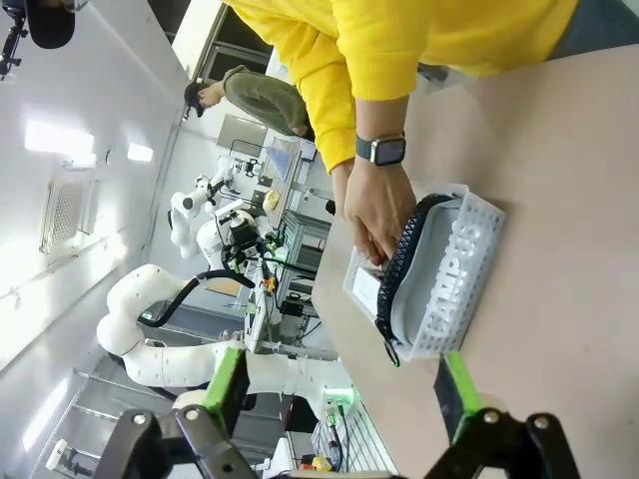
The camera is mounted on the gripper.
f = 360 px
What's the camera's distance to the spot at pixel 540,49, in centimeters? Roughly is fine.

34

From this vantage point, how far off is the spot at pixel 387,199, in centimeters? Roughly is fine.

44

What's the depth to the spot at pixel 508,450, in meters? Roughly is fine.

0.08

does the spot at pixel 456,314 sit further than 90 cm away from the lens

No.

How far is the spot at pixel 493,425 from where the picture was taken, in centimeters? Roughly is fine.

9

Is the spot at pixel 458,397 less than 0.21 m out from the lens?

Yes.

